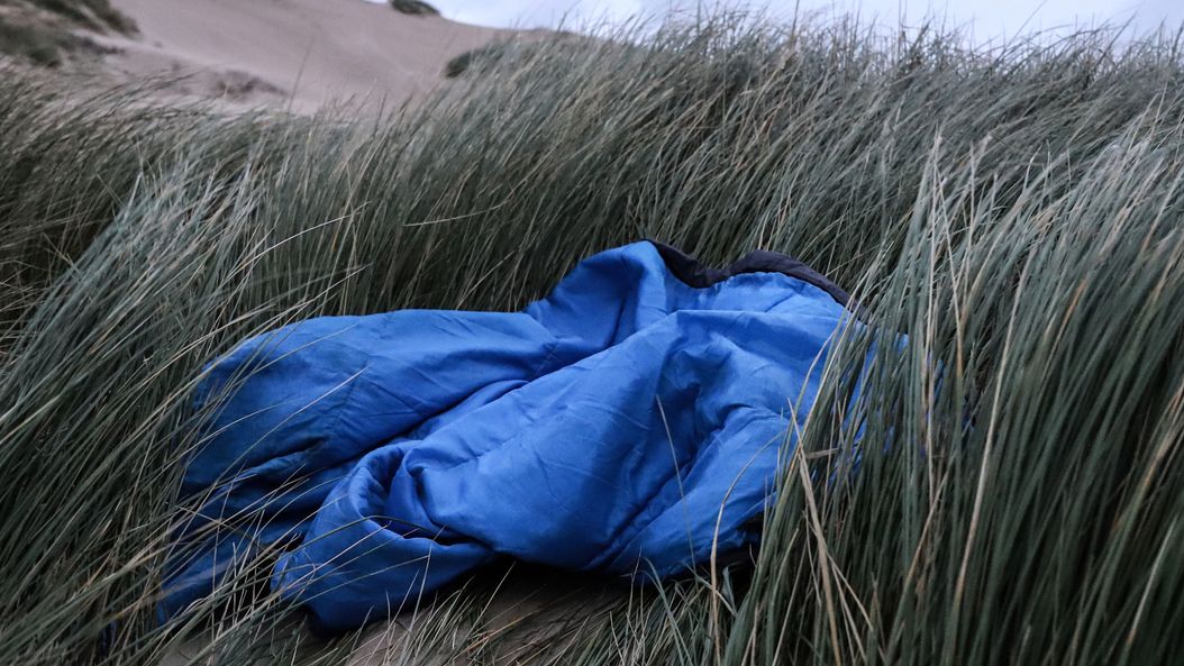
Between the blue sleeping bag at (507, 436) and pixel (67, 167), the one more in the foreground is the blue sleeping bag at (507, 436).
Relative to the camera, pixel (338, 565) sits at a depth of 2.62 metres.
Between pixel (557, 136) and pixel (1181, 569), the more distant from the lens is pixel (557, 136).
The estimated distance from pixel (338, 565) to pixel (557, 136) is 1.69 metres.
